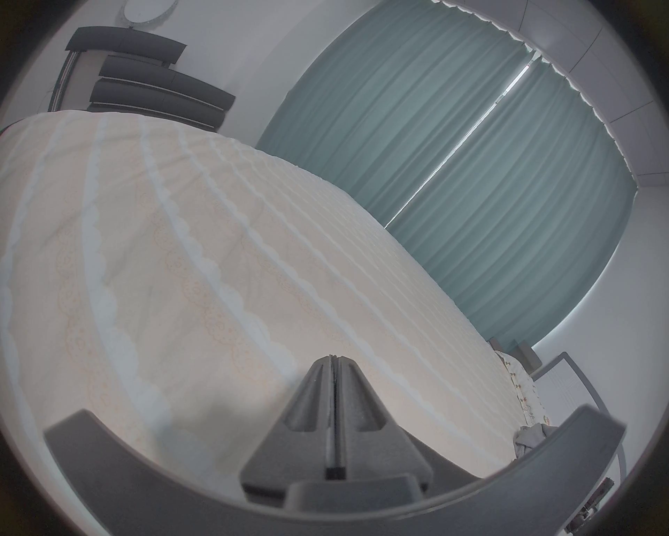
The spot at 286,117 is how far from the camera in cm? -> about 146.2 centimetres
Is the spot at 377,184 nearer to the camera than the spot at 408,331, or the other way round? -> the spot at 408,331
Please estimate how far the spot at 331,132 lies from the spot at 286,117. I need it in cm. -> about 59.1 centimetres
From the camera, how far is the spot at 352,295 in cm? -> about 23.5 centimetres
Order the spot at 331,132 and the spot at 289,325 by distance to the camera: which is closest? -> the spot at 289,325
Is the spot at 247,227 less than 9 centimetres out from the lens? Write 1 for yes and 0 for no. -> 0
